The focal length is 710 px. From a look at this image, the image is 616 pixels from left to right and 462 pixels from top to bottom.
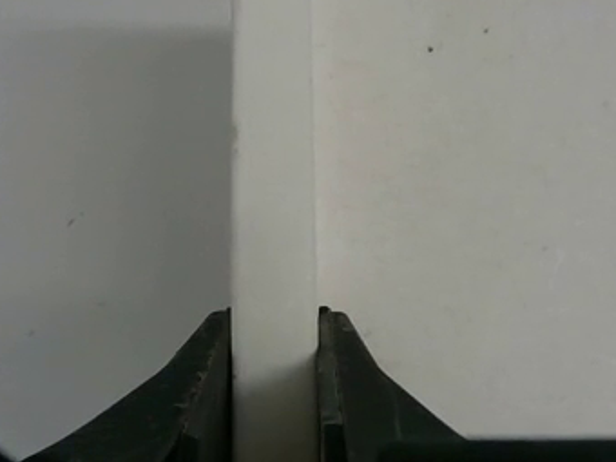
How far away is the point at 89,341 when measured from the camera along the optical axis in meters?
0.387

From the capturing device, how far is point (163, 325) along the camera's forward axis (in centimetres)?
38.9

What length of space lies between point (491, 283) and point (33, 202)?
0.314 m

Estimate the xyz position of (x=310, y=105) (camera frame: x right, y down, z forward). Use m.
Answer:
(0.000, -0.023, 0.133)

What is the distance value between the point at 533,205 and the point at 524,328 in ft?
0.092

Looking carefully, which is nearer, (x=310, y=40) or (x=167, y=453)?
(x=167, y=453)

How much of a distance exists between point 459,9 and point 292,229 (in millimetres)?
77

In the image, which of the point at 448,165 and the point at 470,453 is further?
the point at 448,165

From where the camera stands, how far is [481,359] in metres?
0.154

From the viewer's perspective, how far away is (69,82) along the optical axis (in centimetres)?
41.4

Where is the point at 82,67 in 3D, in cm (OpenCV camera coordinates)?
(-13.2, -9.5, 41.5)

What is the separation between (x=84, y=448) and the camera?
0.078m

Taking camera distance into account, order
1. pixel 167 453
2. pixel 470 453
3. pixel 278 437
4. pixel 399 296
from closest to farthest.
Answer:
pixel 470 453, pixel 167 453, pixel 278 437, pixel 399 296

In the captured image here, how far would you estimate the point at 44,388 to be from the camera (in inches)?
15.05

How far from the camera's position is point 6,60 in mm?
416

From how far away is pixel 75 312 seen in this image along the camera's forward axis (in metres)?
0.390

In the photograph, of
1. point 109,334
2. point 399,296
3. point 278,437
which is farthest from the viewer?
point 109,334

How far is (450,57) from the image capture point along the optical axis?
0.166 m

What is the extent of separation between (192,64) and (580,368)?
318mm

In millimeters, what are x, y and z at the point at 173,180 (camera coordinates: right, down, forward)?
(-77, -29, 404)

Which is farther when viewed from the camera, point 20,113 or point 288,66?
point 20,113

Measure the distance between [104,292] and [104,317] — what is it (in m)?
0.014

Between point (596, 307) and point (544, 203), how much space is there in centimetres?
2.6
